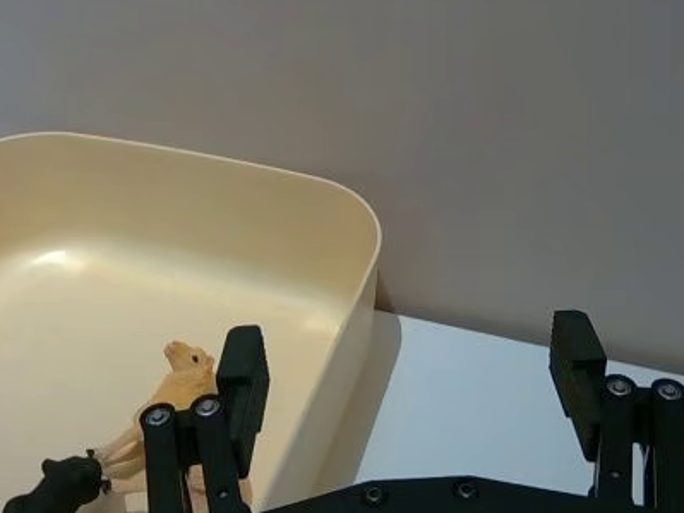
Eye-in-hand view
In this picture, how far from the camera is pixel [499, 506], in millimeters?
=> Pixel [499, 506] sits about 114 mm away.
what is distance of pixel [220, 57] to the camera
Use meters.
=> 0.304 m.
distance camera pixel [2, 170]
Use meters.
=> It's 0.375 m away.
